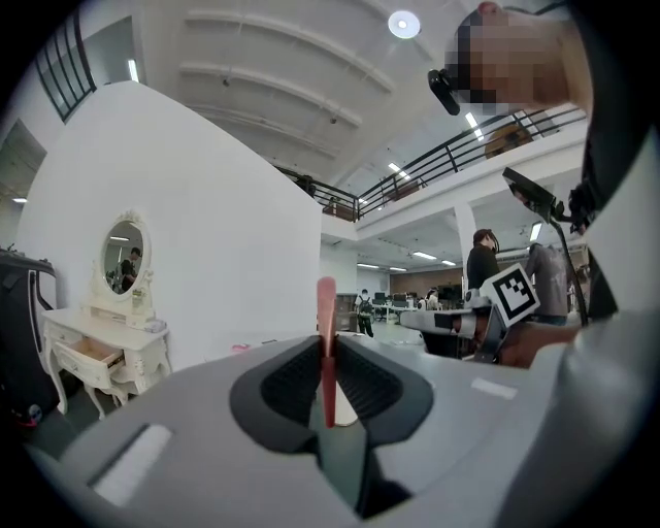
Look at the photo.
**Question:** Which of the point at (319, 132) and the thin flat pink stick at (327, 310) is the camera farther from?
[A] the thin flat pink stick at (327, 310)
[B] the point at (319, 132)
**Answer:** [B] the point at (319, 132)

**Question:** Could you estimate how far the point at (301, 157) is from the camera?
[A] 545 centimetres
[B] 322 centimetres
**Answer:** [A] 545 centimetres

**Question:** What is the distance between the point at (332, 223) and the thin flat pink stick at (327, 310), measured point to point?
[A] 229 centimetres
[B] 149 centimetres
[C] 97 centimetres
[D] 353 centimetres
**Answer:** [D] 353 centimetres

**Question:** The point at (303, 163) or the point at (269, 317), which one's closer?
[A] the point at (269, 317)
[B] the point at (303, 163)
**Answer:** [A] the point at (269, 317)

